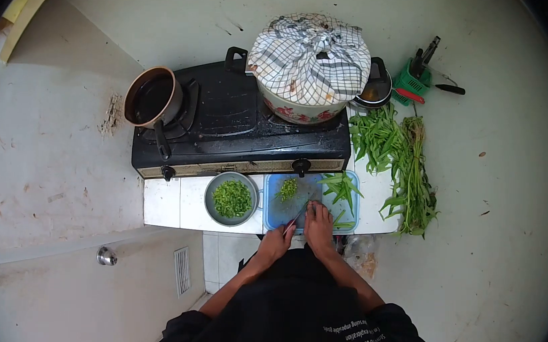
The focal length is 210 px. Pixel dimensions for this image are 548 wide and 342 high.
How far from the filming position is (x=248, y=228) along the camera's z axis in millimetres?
650

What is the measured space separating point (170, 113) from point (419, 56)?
2.556 ft

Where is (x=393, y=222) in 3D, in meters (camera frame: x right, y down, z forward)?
(0.421, 0.173, 0.615)

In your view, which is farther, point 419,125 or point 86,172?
point 419,125

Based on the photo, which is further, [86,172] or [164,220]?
[164,220]

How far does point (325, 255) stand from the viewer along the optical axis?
0.51m

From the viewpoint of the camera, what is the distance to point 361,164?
0.65 meters

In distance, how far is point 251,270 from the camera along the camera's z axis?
1.531ft

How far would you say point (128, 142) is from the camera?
23.18 inches

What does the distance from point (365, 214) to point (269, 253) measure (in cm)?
35.0

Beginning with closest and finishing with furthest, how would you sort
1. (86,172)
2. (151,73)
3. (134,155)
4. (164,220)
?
(86,172) < (151,73) < (134,155) < (164,220)

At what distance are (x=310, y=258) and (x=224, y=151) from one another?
38.3 centimetres

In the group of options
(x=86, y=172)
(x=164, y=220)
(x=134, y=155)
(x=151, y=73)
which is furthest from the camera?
(x=164, y=220)

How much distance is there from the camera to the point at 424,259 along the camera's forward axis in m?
0.54

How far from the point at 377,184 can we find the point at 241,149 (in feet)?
1.51

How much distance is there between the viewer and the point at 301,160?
0.57 meters

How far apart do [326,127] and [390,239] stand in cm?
66.8

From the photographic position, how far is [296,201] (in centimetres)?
62.6

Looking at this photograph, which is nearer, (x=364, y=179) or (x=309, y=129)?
(x=309, y=129)

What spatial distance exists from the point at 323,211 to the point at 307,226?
63 millimetres

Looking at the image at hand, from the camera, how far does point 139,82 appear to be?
0.50 m

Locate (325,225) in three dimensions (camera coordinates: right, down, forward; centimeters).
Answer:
(14.5, 15.2, 54.9)

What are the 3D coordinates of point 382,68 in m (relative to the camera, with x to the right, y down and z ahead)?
(0.255, -0.246, 0.393)
